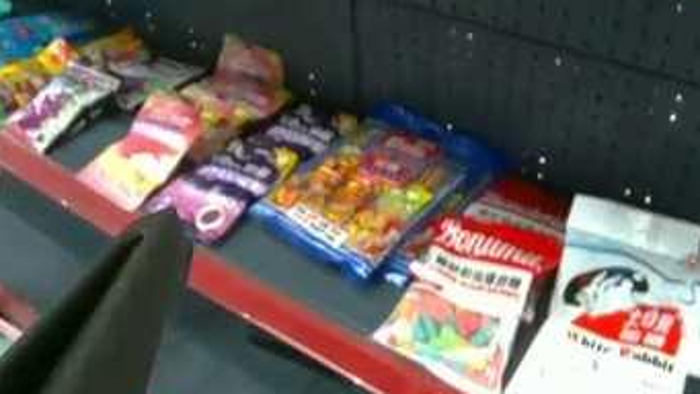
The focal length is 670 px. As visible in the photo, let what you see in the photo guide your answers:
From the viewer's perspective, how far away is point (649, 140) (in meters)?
0.660

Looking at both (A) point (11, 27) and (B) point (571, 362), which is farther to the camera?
(A) point (11, 27)

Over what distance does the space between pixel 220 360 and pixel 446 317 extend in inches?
23.96

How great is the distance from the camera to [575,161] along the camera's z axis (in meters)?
0.728

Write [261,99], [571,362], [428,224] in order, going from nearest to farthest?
1. [571,362]
2. [428,224]
3. [261,99]

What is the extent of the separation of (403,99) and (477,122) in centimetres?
10.2

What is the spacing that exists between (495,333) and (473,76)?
1.000 ft

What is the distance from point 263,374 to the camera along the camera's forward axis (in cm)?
108.0

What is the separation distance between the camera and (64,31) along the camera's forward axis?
1.126m

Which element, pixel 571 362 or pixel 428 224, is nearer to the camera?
pixel 571 362

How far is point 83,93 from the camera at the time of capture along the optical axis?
0.926 metres

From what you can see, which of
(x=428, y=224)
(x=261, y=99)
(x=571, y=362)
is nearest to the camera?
(x=571, y=362)

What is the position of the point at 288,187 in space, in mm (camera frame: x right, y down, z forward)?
(-64, -8, 741)

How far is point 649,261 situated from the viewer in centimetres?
59.6

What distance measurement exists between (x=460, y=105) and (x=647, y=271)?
29.4 centimetres

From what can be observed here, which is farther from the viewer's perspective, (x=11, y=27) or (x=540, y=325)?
(x=11, y=27)

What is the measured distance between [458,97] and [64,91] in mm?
524

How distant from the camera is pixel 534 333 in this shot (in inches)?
23.29

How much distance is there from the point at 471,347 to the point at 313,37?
0.471m

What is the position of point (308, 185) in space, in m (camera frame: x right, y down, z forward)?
(-0.042, -0.010, 0.740)

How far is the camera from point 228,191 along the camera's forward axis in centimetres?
76.6

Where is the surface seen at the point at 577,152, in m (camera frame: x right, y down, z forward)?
(0.247, -0.046, 0.719)

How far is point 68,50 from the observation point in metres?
1.032
